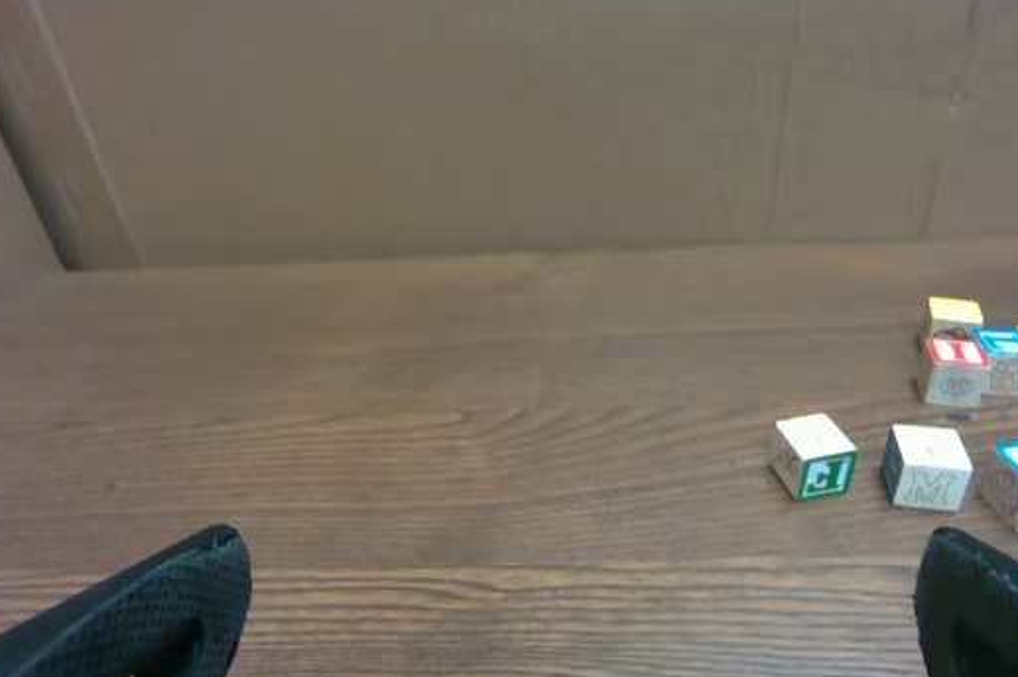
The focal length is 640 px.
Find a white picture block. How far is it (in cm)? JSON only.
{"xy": [928, 469], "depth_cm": 29.9}
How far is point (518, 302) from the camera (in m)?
0.530
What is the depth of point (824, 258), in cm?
56.9
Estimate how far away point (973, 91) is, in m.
0.537
